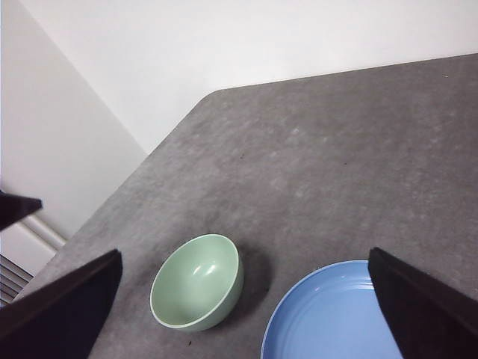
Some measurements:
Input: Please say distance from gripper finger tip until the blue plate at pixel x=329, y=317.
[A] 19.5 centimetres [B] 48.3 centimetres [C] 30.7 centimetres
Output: C
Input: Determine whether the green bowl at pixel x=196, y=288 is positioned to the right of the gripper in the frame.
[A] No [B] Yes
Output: A
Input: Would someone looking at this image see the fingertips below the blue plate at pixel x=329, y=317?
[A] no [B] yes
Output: A
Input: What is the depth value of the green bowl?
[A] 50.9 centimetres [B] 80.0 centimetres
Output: A
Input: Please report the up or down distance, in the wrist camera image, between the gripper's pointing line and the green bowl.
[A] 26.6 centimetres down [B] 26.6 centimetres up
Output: A
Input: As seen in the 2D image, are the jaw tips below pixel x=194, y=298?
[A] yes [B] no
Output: B
